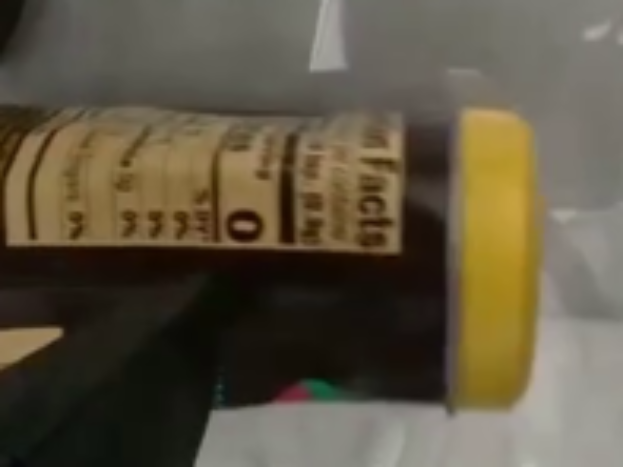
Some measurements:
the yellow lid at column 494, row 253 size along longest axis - 5 centimetres
